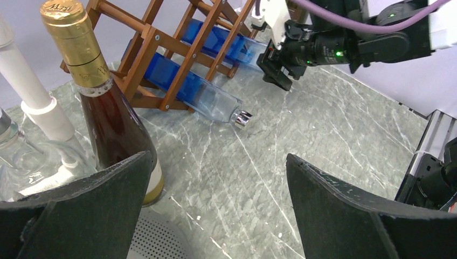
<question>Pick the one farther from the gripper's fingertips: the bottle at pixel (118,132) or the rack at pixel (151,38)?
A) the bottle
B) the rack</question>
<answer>B) the rack</answer>
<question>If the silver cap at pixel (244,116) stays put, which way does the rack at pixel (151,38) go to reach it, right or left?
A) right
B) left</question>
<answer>A) right</answer>
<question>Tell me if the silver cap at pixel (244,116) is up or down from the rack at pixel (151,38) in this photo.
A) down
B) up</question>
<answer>A) down</answer>
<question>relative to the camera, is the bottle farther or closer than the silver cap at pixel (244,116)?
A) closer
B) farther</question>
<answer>A) closer</answer>
